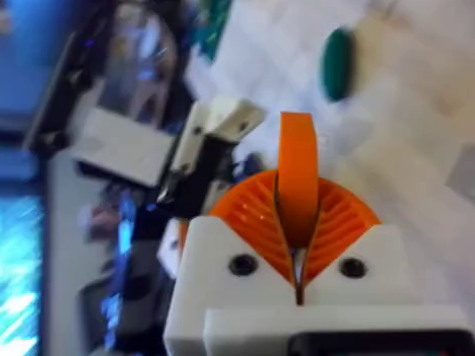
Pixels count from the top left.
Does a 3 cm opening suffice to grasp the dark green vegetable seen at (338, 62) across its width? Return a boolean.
False
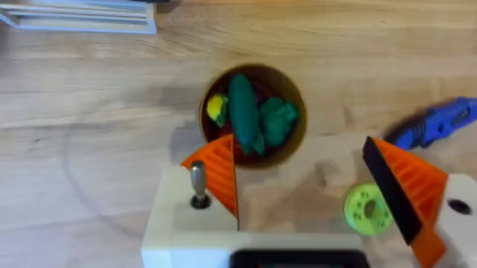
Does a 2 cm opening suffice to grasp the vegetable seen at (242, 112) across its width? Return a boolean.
False
